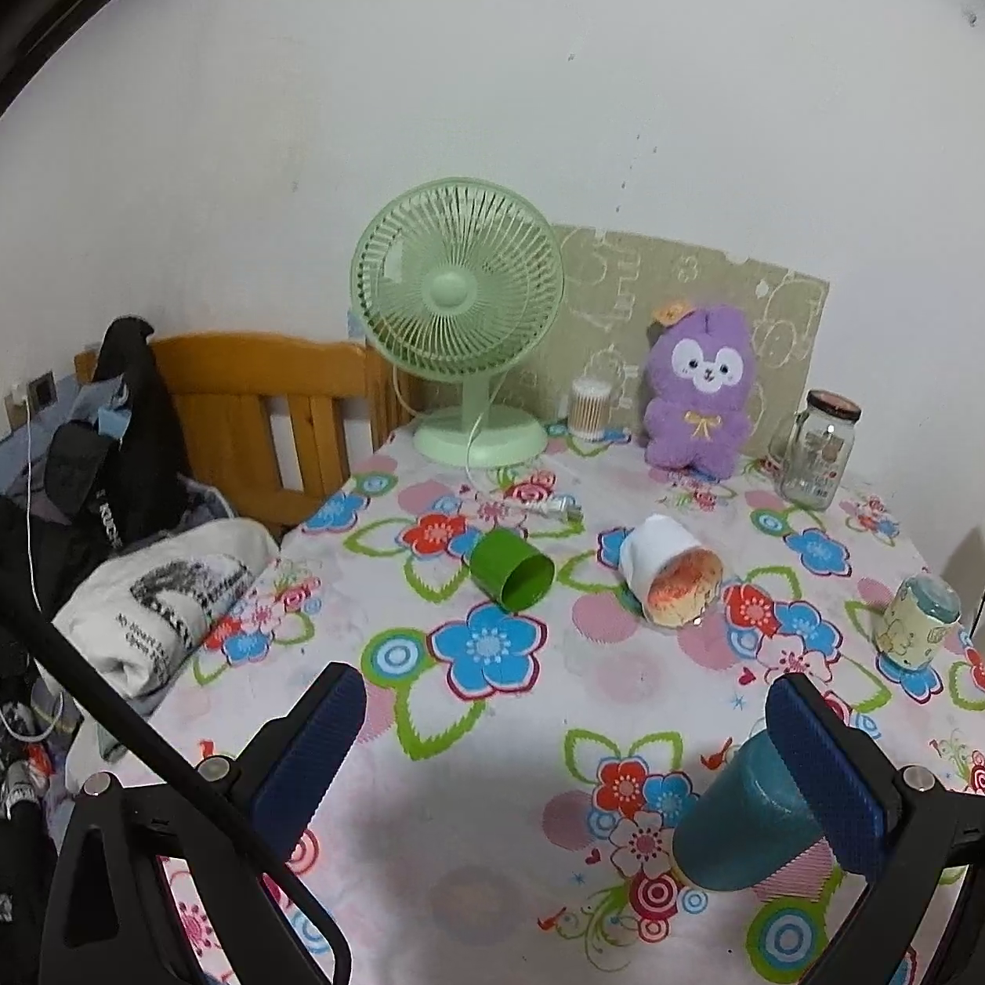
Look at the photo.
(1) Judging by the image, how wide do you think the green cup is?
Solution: Around 4.8 centimetres.
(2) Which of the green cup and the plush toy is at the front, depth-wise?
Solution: The green cup.
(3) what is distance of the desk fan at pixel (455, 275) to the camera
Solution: Around 39.7 centimetres.
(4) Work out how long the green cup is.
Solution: Around 7.1 centimetres.
